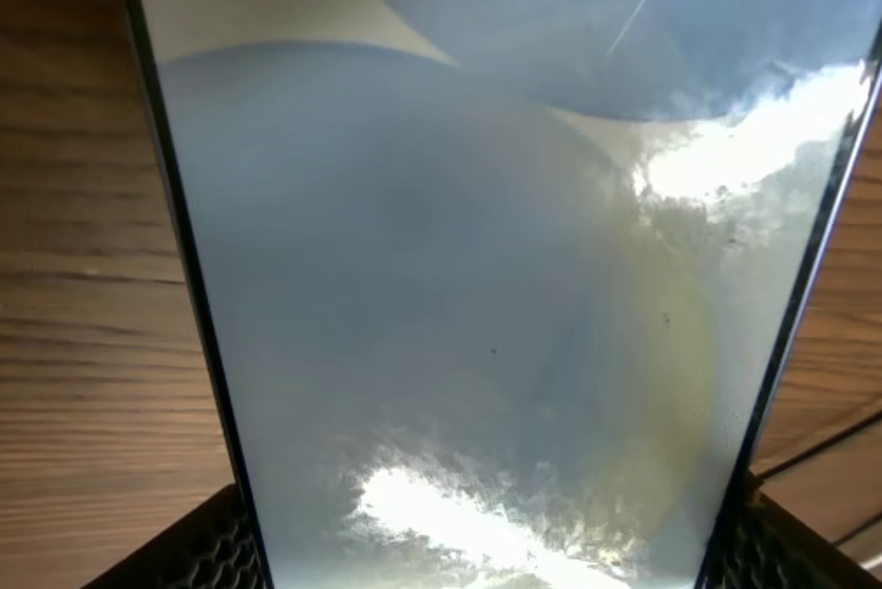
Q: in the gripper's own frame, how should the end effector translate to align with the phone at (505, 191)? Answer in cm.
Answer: Right: 0.6 cm, up: 5.7 cm.
